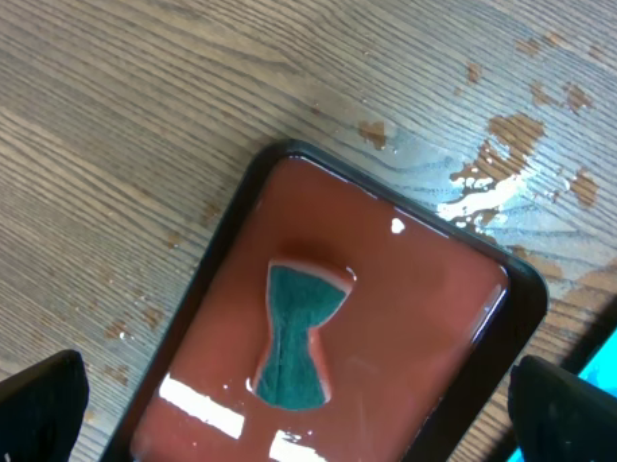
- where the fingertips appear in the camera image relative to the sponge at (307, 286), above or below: below
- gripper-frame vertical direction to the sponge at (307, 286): down
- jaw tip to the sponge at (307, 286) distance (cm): 16.8
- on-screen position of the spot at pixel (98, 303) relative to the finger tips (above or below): above
